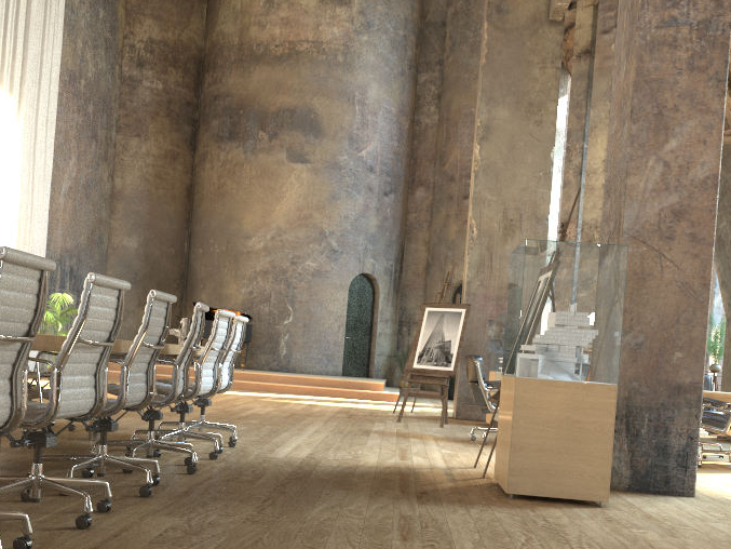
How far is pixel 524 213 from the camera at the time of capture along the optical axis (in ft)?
44.8

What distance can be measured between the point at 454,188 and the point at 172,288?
6.75 metres

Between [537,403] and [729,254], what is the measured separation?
9.06m

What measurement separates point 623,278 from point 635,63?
48200mm

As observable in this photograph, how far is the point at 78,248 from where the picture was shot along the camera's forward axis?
18.7 metres

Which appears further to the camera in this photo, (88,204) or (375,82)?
(375,82)

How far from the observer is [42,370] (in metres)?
17.1

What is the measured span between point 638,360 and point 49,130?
12.8 metres

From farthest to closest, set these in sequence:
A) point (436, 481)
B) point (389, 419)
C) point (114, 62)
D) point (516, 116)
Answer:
point (114, 62)
point (516, 116)
point (389, 419)
point (436, 481)

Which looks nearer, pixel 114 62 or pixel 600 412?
pixel 600 412

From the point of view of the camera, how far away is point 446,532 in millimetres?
4299

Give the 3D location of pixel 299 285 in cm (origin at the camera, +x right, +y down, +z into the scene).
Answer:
(-140, 25, 2020)

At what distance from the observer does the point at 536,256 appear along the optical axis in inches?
2117

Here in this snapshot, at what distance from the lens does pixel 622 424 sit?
6517mm

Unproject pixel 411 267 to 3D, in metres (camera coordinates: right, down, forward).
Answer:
(1.06, -0.15, 22.10)

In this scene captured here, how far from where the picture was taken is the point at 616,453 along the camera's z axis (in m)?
6.50

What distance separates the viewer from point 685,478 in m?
6.47

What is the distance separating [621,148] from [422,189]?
15391 millimetres

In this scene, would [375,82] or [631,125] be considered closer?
[631,125]

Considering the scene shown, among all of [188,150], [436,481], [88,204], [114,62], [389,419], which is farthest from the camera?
[188,150]

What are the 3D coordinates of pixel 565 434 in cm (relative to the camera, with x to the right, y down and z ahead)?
(118, 95, 562)

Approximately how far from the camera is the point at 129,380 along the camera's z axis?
14.9 feet

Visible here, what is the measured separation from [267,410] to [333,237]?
28.6 ft
